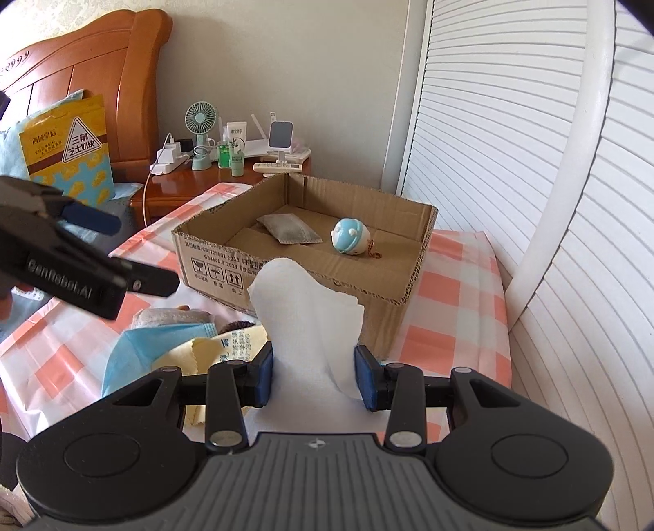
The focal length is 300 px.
Give me the depth of point (352,206). I need it in inches. The camera is 18.4 inches from point (352,206).
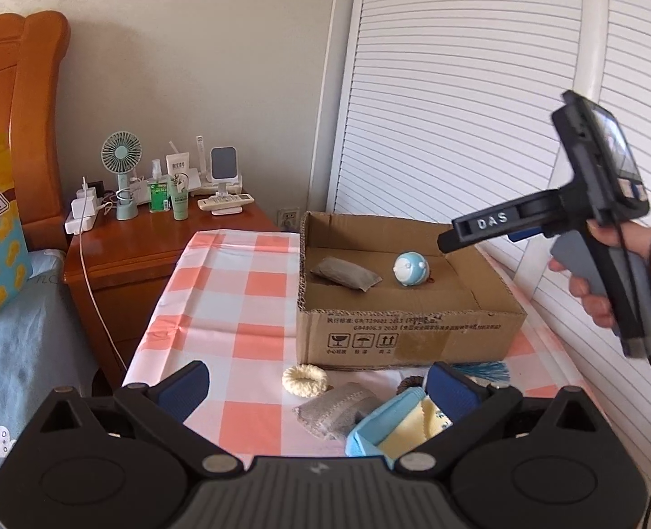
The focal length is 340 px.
Give me the depth of point (415,436). I need it in inches. The camera is 10.0 inches from point (415,436).
